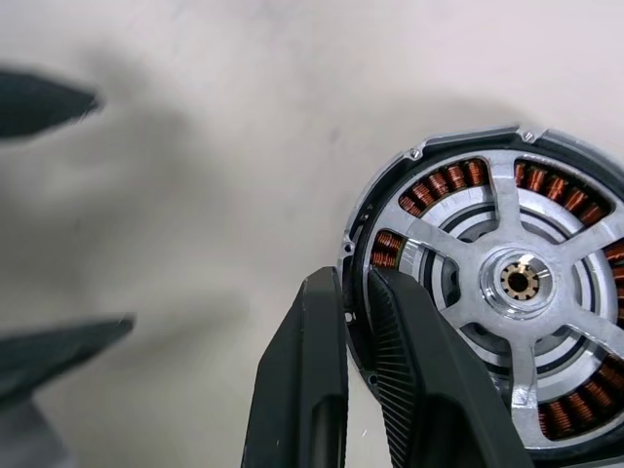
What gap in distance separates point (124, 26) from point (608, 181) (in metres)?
0.179

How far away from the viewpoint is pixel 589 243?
94 mm

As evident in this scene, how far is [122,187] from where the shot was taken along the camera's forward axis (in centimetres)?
14.1

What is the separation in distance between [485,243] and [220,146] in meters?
0.096

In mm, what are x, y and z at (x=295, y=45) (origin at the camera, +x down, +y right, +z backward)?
(-73, -5, -149)

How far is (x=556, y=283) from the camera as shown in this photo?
0.300ft

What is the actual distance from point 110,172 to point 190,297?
0.190ft

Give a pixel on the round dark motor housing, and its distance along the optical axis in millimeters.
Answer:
(386, 210), 102 millimeters

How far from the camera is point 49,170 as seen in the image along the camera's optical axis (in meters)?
0.143

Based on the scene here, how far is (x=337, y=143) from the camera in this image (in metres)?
0.139

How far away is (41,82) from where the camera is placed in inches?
4.62

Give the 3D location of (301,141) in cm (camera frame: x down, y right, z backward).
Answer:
(-3.4, -0.2, -14.0)

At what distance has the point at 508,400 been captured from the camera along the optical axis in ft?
0.300

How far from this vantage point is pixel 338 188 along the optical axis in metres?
0.135

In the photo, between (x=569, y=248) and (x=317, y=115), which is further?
(x=317, y=115)

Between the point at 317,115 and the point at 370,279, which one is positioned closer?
the point at 370,279

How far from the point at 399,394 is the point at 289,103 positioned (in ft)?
0.365
